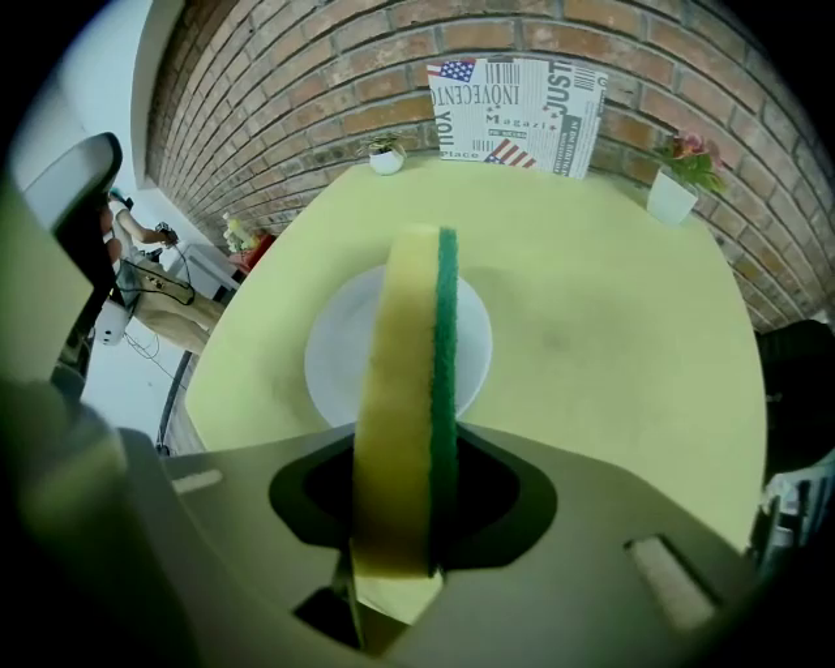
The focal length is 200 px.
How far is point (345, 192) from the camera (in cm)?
31.8
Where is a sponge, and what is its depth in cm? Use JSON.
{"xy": [405, 439], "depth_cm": 7.1}
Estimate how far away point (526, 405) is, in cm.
11.9
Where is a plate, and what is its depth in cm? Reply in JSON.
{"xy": [337, 351], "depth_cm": 16.1}
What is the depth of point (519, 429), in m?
0.113
